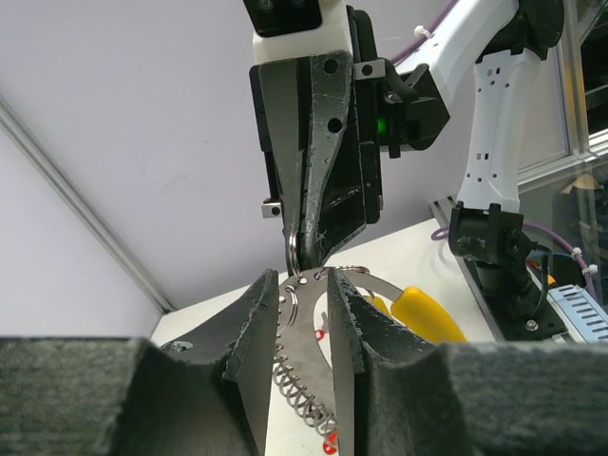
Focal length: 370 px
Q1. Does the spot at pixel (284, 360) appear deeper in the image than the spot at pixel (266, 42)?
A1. no

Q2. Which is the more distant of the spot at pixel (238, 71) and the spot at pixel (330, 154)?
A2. the spot at pixel (238, 71)

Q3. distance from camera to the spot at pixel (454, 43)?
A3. ~36.3 cm

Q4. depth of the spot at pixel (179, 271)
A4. ~94.8 cm

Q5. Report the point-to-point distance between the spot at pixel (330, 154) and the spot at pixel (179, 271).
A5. ~84.2 cm

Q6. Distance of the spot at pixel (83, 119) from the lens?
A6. ~75.4 cm

